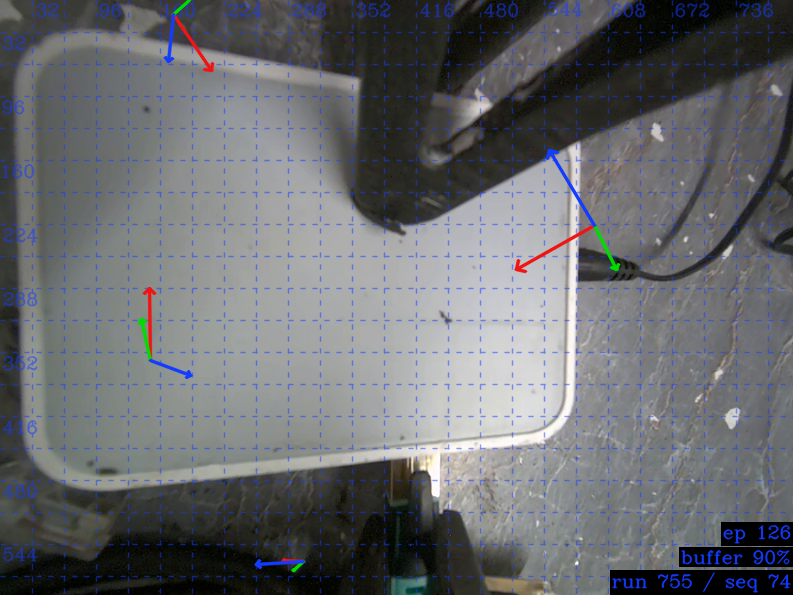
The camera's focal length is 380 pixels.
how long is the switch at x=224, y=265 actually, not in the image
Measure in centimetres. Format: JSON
{"answer_cm": 10.7}
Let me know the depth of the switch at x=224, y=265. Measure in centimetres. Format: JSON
{"answer_cm": 7.1}
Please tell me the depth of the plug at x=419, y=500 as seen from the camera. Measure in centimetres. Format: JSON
{"answer_cm": 8.7}
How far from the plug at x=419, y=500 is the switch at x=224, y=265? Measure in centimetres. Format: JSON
{"answer_cm": 6.2}
